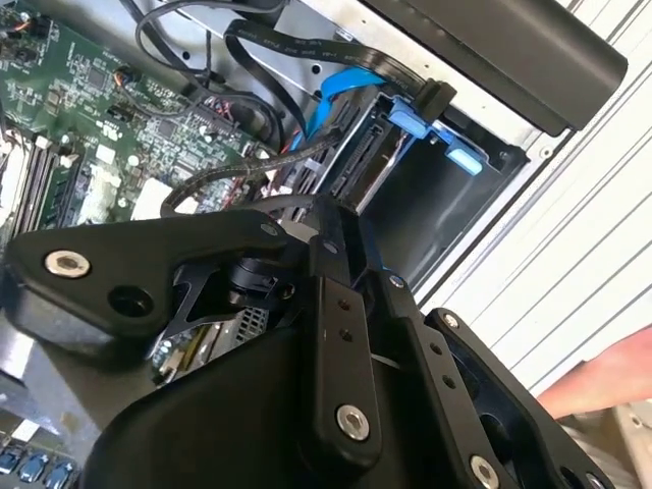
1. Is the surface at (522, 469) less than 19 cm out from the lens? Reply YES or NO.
YES
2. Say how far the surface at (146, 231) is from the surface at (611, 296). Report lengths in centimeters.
44.2 cm
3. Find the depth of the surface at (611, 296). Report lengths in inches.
15.3 in
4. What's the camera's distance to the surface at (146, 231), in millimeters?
86 mm
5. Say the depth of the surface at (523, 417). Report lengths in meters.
0.090 m
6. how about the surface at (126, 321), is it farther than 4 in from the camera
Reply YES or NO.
NO
